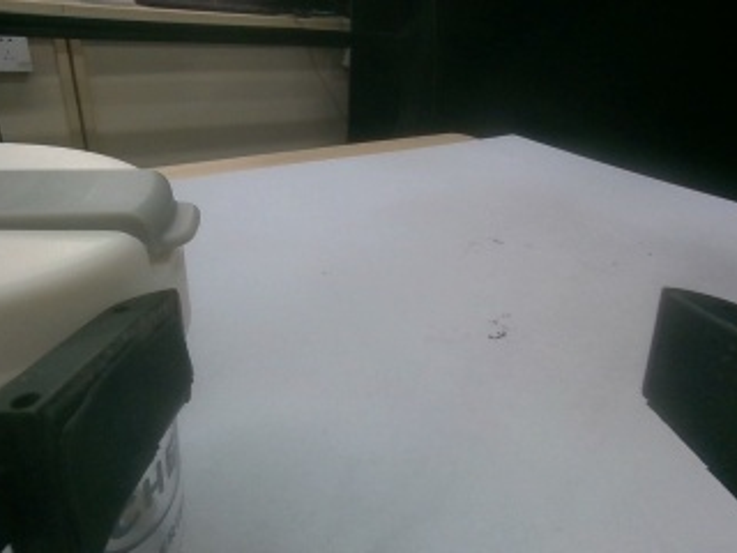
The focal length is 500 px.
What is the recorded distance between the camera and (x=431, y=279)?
0.329 metres

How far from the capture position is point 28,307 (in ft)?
0.235

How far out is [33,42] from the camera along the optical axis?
120.8cm

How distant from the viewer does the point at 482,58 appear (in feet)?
3.974

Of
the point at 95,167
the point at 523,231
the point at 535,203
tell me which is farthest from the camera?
the point at 535,203

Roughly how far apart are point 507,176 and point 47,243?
0.513m

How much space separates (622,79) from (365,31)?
0.969m

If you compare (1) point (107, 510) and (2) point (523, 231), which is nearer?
(1) point (107, 510)

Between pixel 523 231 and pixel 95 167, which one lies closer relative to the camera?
pixel 95 167

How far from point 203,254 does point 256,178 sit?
15.3cm

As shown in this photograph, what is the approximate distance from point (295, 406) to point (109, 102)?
4.781 feet

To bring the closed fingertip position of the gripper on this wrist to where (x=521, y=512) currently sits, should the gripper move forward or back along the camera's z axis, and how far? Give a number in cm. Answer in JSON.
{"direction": "forward", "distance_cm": 7.0}

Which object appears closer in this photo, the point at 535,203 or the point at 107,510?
the point at 107,510

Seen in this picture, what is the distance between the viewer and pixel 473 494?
189 millimetres

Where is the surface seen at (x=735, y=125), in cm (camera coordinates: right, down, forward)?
(55.4, -22.7, 74.9)

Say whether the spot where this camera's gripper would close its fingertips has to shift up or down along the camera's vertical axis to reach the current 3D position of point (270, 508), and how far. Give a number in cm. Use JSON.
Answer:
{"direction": "down", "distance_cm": 7.4}

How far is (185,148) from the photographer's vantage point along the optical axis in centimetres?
158.4

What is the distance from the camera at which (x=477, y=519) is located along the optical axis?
0.179 meters

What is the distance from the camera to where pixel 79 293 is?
7.7cm

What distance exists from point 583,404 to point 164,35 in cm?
133.6

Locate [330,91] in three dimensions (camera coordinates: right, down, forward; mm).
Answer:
(-139, -681, 1836)

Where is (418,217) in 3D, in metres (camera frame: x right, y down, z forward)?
(0.041, -0.049, 0.416)

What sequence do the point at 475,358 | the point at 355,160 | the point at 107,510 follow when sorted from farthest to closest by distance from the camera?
the point at 355,160 → the point at 475,358 → the point at 107,510

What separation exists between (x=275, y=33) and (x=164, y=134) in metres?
0.455

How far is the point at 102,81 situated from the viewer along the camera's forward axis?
4.422ft

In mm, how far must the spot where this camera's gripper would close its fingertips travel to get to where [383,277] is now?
211

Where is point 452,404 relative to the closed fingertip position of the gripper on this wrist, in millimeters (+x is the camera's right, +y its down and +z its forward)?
(30, 51, 116)
